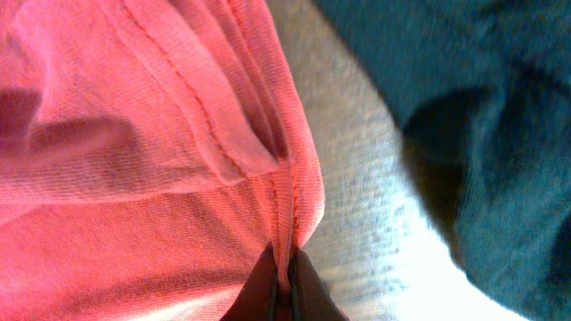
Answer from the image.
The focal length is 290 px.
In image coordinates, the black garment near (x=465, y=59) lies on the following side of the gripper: right.
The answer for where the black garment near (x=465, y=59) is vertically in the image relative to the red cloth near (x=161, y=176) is up.
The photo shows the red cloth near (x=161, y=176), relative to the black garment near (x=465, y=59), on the left.
